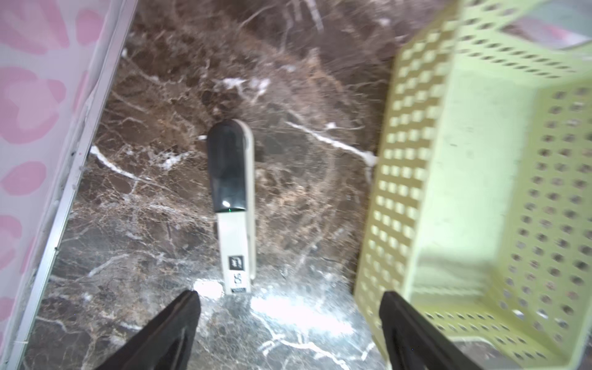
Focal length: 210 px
1. How far forward, along the gripper's axis, is the basket @ (478,236) from the tips of the jaws?
It's 14.4 cm.
2. Please report the left/right offset of the basket @ (478,236) from the gripper.
24.1 cm right.
